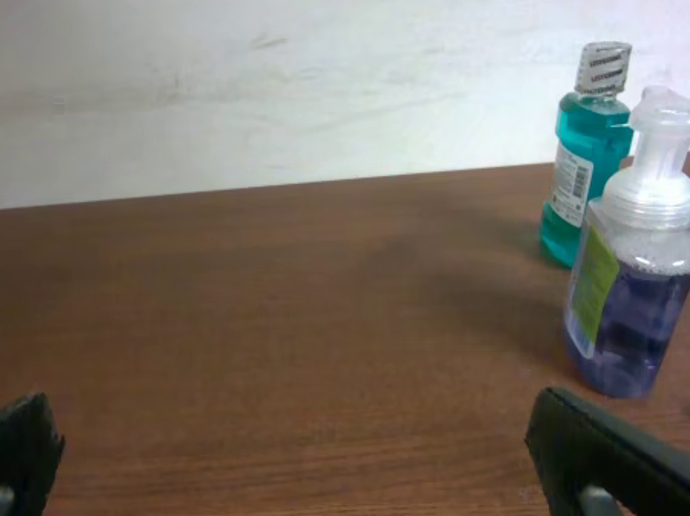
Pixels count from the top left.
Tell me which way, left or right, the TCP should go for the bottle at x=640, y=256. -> I'd say right.
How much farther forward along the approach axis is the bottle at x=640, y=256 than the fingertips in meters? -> That'd be 0.162 m.
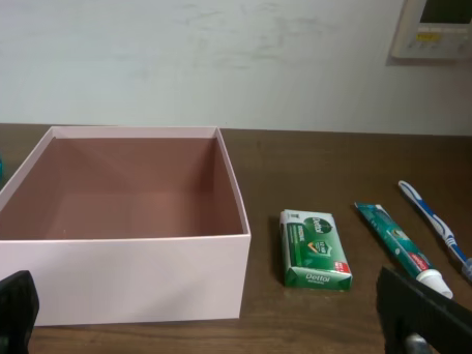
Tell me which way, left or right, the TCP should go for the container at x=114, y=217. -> I'd say left.
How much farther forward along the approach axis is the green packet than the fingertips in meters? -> That'd be 0.159 m.
